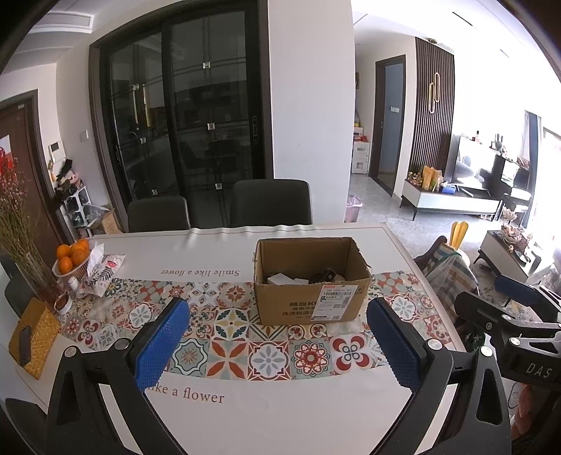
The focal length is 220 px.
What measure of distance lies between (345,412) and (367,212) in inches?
94.36

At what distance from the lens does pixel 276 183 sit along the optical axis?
0.964m

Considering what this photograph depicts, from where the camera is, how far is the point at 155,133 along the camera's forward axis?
1.428 m

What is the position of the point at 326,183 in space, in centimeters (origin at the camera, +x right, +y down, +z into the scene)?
(37.7, -42.5, 161.5)

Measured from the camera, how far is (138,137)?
1432 millimetres

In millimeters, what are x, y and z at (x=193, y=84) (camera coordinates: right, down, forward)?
(-627, -1142, 1211)

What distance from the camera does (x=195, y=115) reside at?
136.1cm

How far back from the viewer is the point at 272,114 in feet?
4.268

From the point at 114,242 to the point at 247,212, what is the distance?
0.656 metres

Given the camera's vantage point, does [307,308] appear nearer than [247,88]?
Yes

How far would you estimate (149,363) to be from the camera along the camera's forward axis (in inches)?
2.57

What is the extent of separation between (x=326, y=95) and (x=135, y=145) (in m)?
1.622

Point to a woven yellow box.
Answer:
(33,338)

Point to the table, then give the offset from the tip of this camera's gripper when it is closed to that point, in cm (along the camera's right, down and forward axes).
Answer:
[281, 413], offset (0.6, 29.7, 17.7)

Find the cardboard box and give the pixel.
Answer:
(310, 280)

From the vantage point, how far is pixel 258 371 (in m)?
0.386

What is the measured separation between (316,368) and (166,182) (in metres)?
1.861

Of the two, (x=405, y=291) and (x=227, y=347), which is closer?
(x=227, y=347)

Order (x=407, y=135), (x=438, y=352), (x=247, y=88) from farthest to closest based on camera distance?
(x=407, y=135)
(x=247, y=88)
(x=438, y=352)

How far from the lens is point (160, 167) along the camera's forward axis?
63.60 inches

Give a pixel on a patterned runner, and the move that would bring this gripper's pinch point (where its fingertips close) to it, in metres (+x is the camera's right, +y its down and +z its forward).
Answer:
(245, 350), offset (-0.071, 0.215, 0.298)
